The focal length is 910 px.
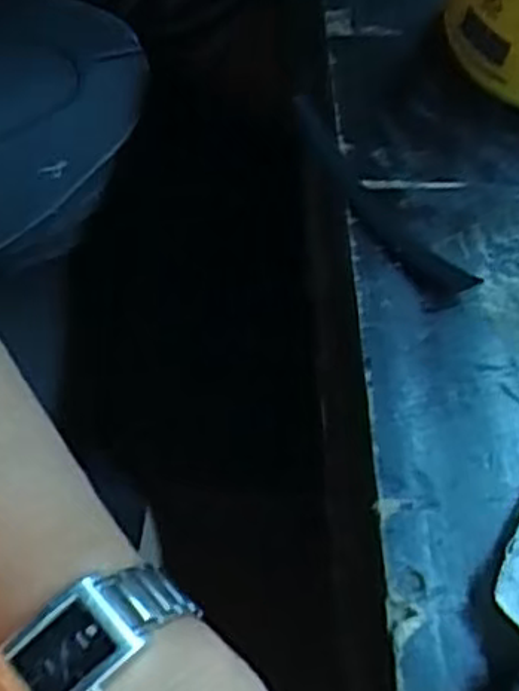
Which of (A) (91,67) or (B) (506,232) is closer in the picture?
(B) (506,232)

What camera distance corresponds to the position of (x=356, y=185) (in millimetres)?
374

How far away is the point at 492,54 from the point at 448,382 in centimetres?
13.6

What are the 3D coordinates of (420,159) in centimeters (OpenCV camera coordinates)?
(6.7, -7.7, 37.6)

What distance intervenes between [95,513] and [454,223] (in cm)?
20.1

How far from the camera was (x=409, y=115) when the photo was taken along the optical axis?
1.248ft

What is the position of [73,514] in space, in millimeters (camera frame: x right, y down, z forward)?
(-47, 42, 230)

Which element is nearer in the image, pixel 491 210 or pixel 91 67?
pixel 491 210

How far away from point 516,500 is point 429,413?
42 mm

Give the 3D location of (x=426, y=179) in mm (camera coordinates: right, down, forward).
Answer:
(69, -69, 374)

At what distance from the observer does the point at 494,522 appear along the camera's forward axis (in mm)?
317

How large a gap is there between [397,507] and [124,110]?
0.34 meters

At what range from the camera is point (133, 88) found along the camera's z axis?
0.56m

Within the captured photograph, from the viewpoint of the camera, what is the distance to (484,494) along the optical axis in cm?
32.2

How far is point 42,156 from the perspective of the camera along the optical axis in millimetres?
534

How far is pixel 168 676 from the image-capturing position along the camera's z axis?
206mm

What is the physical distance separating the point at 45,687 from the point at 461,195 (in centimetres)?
25.3

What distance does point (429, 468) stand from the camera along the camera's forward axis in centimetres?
32.3

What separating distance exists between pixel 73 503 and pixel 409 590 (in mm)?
127

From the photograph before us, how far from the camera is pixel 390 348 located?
13.39 inches
